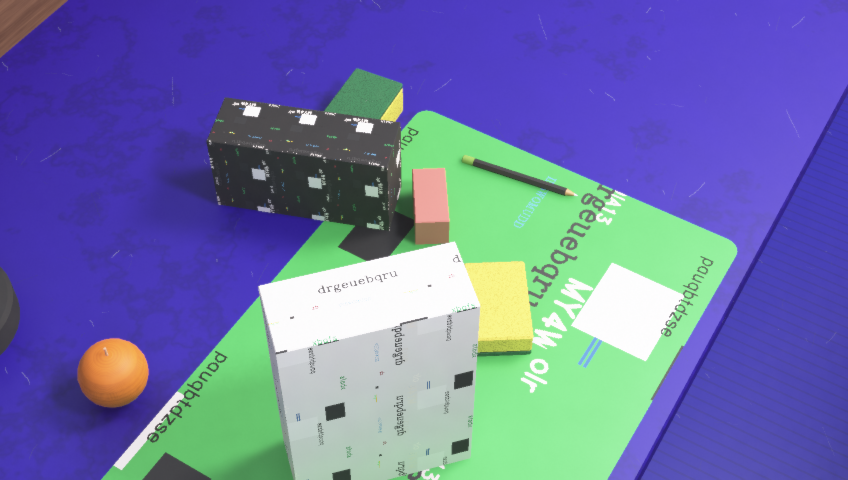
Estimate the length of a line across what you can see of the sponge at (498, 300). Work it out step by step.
Actual size ≈ 9.2 cm
Endpoints: (494, 262), (505, 355)
Apparent size = sqrt((505 - 494)^2 + (355 - 262)^2) = 94 px
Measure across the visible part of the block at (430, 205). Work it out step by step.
Actual size ≈ 3.3 cm
Endpoints: (413, 207), (447, 205)
Apparent size = sqrt((447 - 413)^2 + (207 - 205)^2) = 34 px
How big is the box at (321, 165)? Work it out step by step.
Actual size ≈ 19.1 cm
Endpoints: (208, 149), (401, 177)
Apparent size = sqrt((401 - 208)^2 + (177 - 149)^2) = 195 px
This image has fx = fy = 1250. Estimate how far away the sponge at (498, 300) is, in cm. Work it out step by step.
Distance from the camera = focal length * actual size / apparent size = 1250 * 9.2 / 94 = 122.3 cm
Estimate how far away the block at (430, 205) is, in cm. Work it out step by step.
Distance from the camera = focal length * actual size / apparent size = 1250 * 3.3 / 34 = 121.3 cm
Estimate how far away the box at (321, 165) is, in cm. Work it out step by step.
Distance from the camera = focal length * actual size / apparent size = 1250 * 19.1 / 195 = 122.4 cm
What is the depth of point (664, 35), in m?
1.440
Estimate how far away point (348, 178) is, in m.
1.203
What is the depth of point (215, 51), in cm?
142.1
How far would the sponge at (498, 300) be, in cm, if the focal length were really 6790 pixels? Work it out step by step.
Distance from the camera = focal length * actual size / apparent size = 6790 * 9.2 / 94 = 664.6 cm
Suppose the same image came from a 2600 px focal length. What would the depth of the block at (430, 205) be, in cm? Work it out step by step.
Distance from the camera = focal length * actual size / apparent size = 2600 * 3.3 / 34 = 252.4 cm
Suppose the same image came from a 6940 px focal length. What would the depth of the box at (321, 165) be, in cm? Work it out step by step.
Distance from the camera = focal length * actual size / apparent size = 6940 * 19.1 / 195 = 679.8 cm
